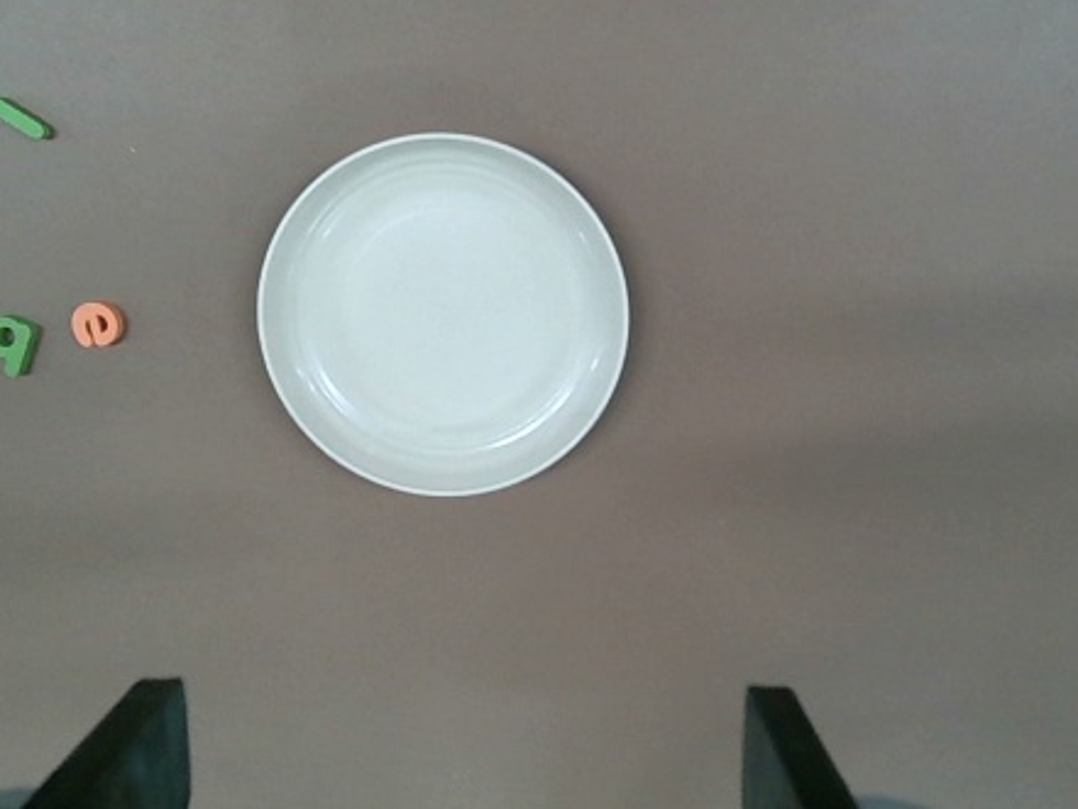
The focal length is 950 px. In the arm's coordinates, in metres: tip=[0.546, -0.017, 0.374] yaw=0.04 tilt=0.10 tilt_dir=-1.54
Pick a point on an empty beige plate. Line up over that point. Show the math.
Empty beige plate: pixel (446, 316)
Spot straight below the gripper: (510, 326)
Offset right in the image ≈ -0.036 m
Offset up in the image ≈ 0.005 m
Image right, in the arm's axes = (cos(yaw), sin(yaw)) = (cos(0.04), sin(0.04)) = (0.999, 0.040)
Image up, in the arm's axes = (-sin(yaw), cos(yaw)) = (-0.040, 0.999)
Move = offset right · image right + offset up · image up = -0.036 · (0.999, 0.040) + 0.005 · (-0.040, 0.999) = (-0.036, 0.004) m
Goal = tip + move = (0.546, -0.017) + (-0.036, 0.004) = (0.510, -0.013) m
Distance to move = √((-0.036)² + 0.004²) = 0.036 m
Lined up before the move (within 0.02 m)? 0.036 ≥ 0.02, so no
